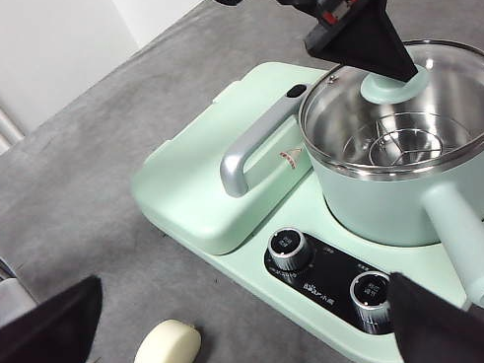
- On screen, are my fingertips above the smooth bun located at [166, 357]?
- Yes.
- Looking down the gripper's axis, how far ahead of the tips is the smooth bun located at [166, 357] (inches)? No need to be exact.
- 8 in along the approach axis.
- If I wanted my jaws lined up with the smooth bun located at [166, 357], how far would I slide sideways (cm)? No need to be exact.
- It's 7 cm to the left.
